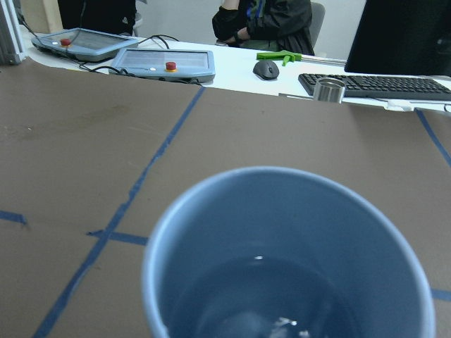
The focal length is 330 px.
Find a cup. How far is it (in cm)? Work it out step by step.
Location: (329, 89)
Opposite edges: (315, 87), (344, 91)
Apparent span = sqrt((344 - 315)^2 + (91 - 87)^2) = 29 px
Real span ≈ 5.5 cm
Depth = focal length * real span / apparent span = 330 * 5.5 / 29 = 62.6 cm
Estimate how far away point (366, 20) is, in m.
0.585
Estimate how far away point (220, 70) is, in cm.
101.9
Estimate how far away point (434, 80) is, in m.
1.031
